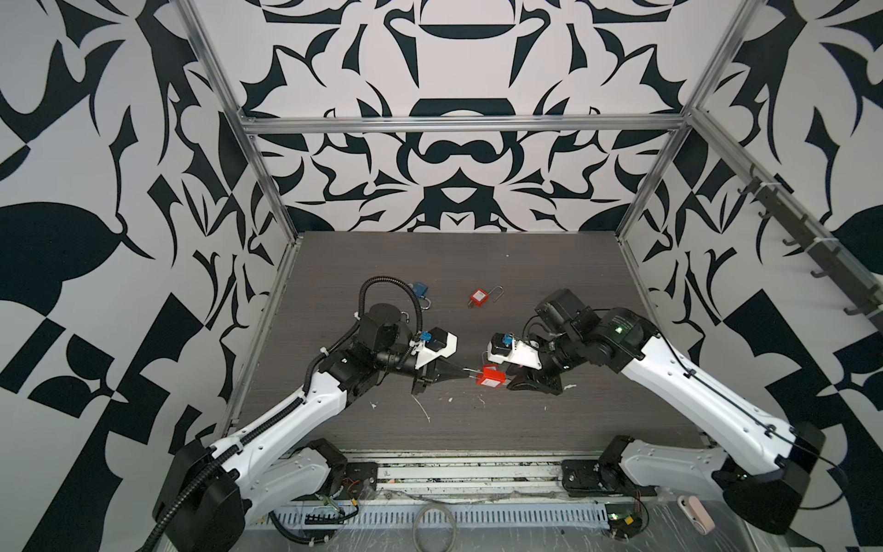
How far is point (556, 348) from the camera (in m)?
0.591
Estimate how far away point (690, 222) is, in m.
0.969
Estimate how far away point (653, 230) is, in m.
1.123
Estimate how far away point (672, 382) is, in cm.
44.8
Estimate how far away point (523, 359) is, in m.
0.601
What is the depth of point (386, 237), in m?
1.270
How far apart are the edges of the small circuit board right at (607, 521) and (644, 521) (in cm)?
7.1
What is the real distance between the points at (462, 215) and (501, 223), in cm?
15.4
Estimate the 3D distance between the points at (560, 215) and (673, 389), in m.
0.864
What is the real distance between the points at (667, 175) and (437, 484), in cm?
107.7
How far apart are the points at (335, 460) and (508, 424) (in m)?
0.400
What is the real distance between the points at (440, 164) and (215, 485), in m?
0.931
